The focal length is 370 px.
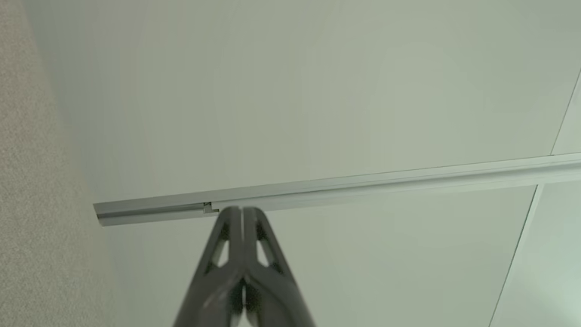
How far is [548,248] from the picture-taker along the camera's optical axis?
1.057 m

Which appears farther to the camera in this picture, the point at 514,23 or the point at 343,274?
the point at 343,274

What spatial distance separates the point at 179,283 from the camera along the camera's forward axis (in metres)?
0.875

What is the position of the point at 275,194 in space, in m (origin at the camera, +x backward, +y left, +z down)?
(-0.820, 0.030, 0.069)

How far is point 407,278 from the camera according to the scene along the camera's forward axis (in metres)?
1.015

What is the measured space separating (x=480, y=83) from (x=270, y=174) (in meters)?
0.462

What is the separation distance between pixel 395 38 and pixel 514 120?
0.344 m

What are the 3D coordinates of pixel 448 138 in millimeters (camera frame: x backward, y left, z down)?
(-836, -342, -52)

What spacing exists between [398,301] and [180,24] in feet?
2.965

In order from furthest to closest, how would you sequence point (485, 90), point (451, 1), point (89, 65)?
1. point (485, 90)
2. point (451, 1)
3. point (89, 65)

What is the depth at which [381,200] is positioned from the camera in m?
0.886

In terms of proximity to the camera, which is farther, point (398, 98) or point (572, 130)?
point (572, 130)

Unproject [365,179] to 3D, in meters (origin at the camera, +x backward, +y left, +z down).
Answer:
(-0.846, -0.170, 0.037)

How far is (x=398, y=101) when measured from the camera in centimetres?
77.7

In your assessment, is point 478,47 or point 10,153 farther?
point 478,47

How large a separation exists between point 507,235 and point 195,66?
0.901 m

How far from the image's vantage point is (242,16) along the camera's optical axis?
0.649 meters

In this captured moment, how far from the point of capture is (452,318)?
3.686ft

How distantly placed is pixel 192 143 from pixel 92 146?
0.636ft

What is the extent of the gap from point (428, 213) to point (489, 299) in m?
0.424

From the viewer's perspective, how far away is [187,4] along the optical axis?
62.2cm

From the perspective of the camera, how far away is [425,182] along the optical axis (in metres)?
0.885

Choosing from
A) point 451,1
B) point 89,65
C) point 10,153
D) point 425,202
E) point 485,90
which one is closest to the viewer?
point 10,153
